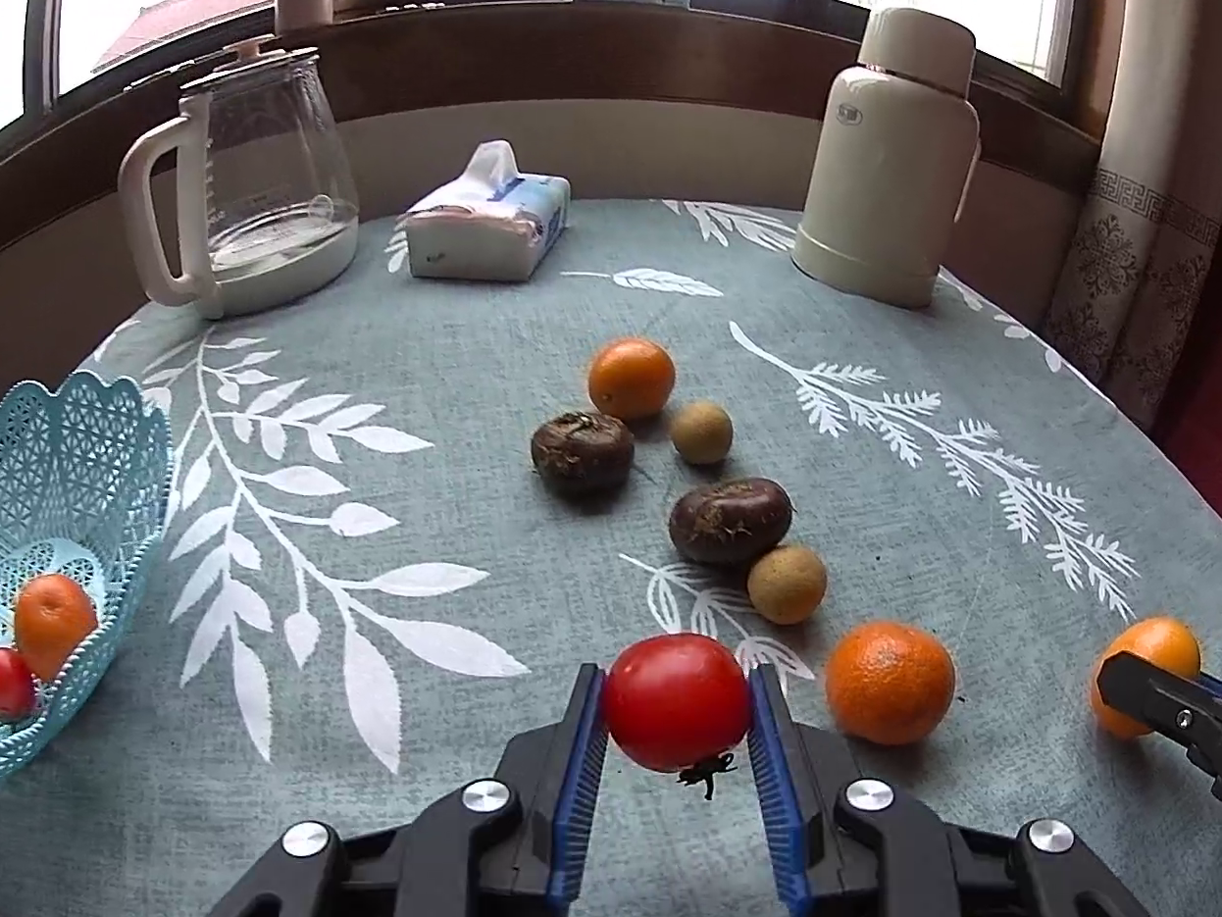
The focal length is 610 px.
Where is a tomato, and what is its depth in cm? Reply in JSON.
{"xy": [676, 697], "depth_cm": 10.6}
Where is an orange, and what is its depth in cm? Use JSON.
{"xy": [888, 676], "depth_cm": 15.6}
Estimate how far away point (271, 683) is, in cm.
15.9
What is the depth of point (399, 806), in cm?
14.1
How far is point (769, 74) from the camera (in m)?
0.532
